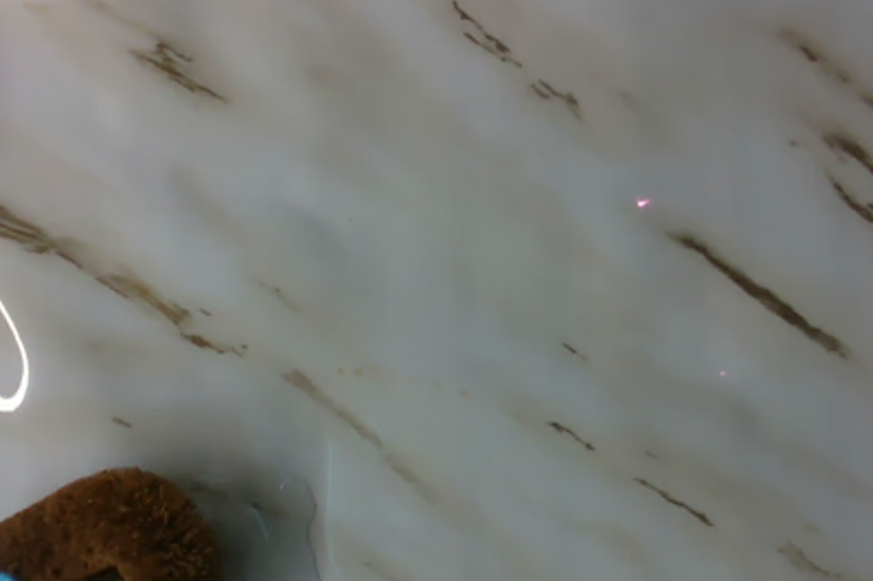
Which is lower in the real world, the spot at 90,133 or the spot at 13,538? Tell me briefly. The one that's lower is the spot at 90,133.
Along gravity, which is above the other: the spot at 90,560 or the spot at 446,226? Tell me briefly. Of the spot at 90,560 and the spot at 446,226, the spot at 90,560 is higher.
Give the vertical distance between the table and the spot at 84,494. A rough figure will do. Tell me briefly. Relative to the table, the height of the spot at 84,494 is 36 mm.
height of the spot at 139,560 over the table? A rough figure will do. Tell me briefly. The spot at 139,560 is 50 mm above the table.
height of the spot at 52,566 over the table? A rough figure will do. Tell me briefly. The spot at 52,566 is 32 mm above the table.
